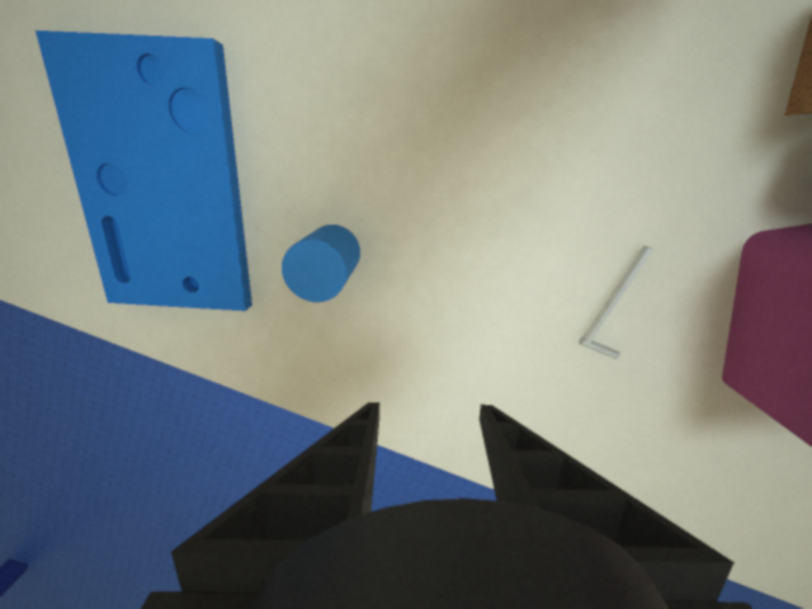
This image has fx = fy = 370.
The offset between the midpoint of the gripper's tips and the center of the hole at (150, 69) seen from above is 22 centimetres.
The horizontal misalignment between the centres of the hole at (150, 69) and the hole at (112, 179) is 8 centimetres.
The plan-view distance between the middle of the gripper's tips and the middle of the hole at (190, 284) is 17 centimetres.
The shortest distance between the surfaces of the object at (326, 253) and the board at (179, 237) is 5 centimetres.
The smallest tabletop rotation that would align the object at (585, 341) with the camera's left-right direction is 68°.
